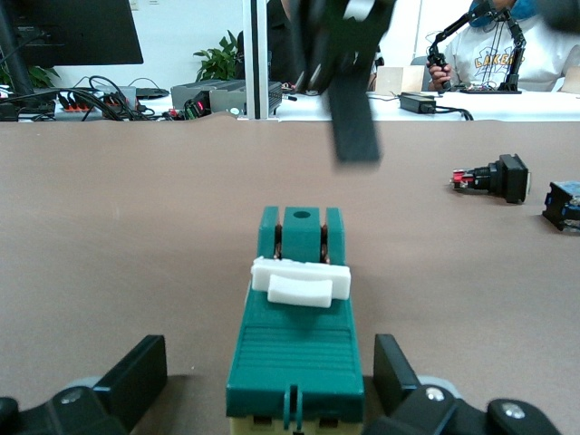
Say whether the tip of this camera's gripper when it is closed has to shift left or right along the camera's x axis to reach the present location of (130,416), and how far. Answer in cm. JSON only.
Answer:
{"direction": "left", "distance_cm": 4.5}

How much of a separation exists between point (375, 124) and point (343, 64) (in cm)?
3.7

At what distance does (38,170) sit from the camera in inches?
15.82

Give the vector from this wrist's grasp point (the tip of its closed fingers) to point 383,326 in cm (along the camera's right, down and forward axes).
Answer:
(5.6, -0.9, 1.2)

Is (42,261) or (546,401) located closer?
(546,401)

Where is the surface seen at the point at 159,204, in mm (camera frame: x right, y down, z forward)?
(-120, -15, 315)

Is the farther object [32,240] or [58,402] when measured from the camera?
[32,240]

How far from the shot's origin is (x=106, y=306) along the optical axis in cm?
18.9

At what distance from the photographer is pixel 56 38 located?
874 millimetres

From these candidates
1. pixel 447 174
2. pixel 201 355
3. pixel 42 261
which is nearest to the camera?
pixel 201 355

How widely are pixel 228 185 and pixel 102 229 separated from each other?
0.129 m

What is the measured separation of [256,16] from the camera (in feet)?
1.971

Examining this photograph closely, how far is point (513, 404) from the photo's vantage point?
0.095 meters

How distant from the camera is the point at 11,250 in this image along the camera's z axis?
24.2cm

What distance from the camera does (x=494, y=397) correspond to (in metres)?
0.140

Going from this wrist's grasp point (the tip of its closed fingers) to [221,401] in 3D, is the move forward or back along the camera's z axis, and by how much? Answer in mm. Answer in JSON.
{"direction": "back", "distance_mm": 26}

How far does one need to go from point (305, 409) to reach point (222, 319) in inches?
3.25

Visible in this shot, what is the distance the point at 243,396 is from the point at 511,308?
0.156 m

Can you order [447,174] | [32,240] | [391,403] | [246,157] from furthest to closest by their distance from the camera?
[246,157] → [447,174] → [32,240] → [391,403]

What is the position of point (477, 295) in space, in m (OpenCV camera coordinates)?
(0.105, 0.042, 0.198)

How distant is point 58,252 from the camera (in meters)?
0.240

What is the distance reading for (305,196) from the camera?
0.333 m

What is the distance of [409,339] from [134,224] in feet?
0.722

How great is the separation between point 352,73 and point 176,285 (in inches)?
6.17

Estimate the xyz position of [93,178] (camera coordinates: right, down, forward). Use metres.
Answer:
(-0.216, -0.047, 0.379)

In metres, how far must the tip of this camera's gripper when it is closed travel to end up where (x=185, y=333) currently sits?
0.044
